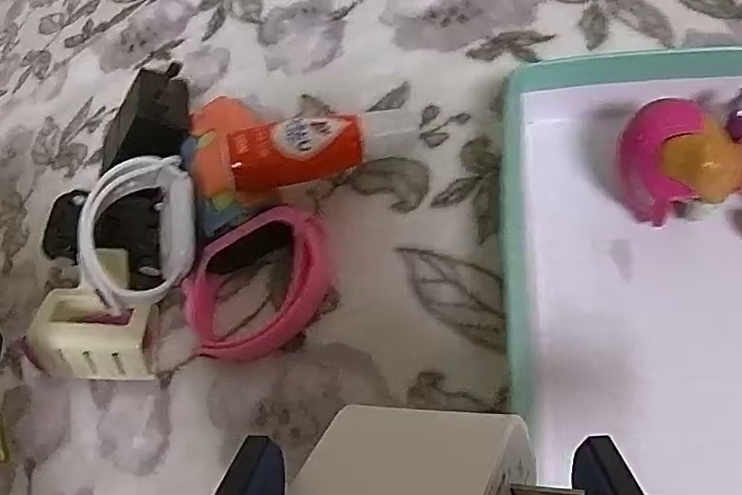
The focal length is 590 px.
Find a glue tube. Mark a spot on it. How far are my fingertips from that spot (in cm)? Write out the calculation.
Where the fingertips would meet: at (427, 457), depth ≈ 12.9 cm
Glue tube: at (295, 151), depth ≈ 20.6 cm
Forward = object depth - fingertip depth = 20.6 - 12.9 = 7.7 cm
Right of the fingertips ≈ -4.8 cm
Down from the fingertips ≈ -8.9 cm
Total distance = √(forward² + right² + down²) = √(7.7² + (-4.8)² + (-8.9)²) = 12.7 cm
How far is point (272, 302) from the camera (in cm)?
22.2
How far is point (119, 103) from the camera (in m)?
0.302
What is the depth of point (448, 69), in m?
0.240
